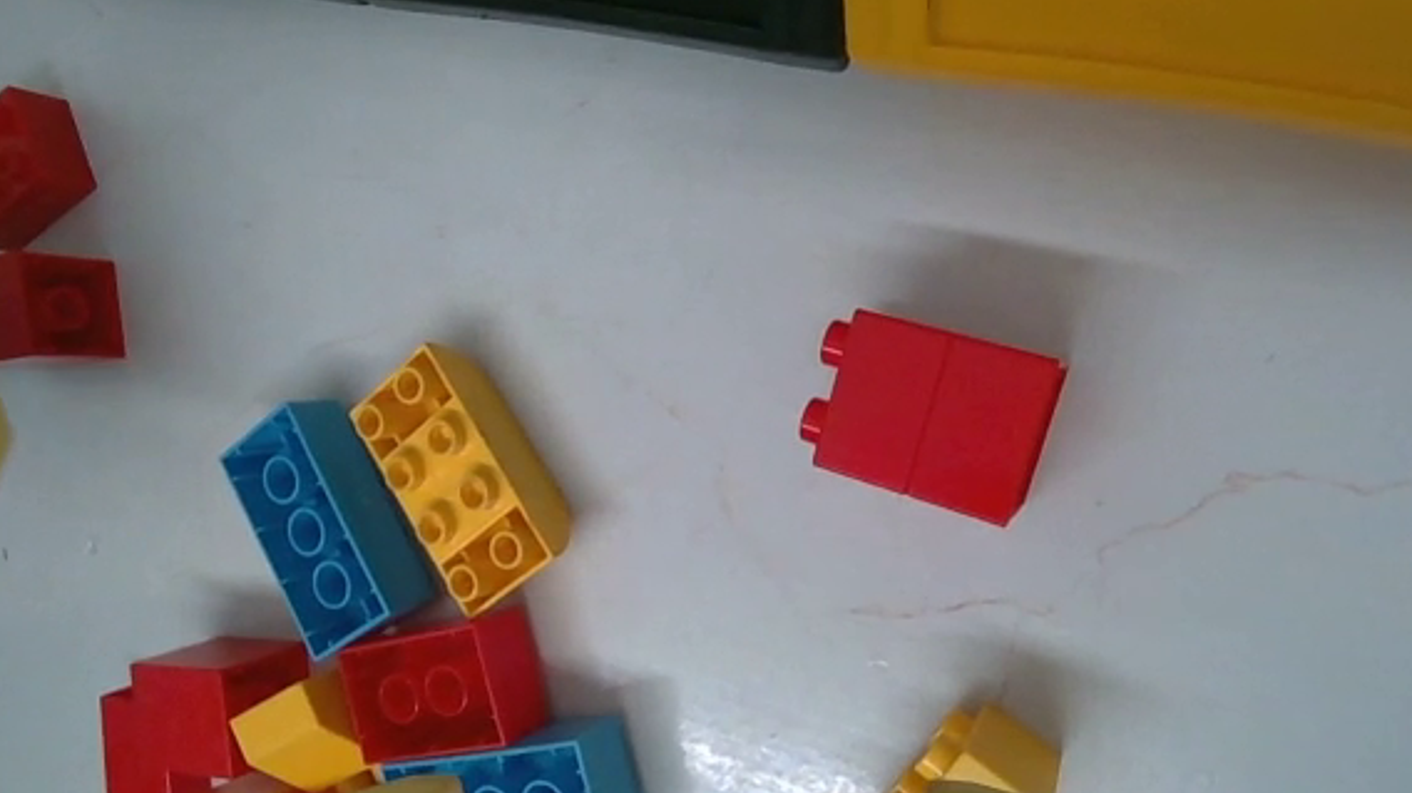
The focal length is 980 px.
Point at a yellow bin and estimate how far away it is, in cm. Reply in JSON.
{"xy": [1182, 8], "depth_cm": 15.2}
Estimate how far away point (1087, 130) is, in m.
0.19
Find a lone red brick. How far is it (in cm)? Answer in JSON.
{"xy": [933, 413], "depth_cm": 18.0}
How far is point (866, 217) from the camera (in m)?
0.21
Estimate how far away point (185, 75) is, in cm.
29.4
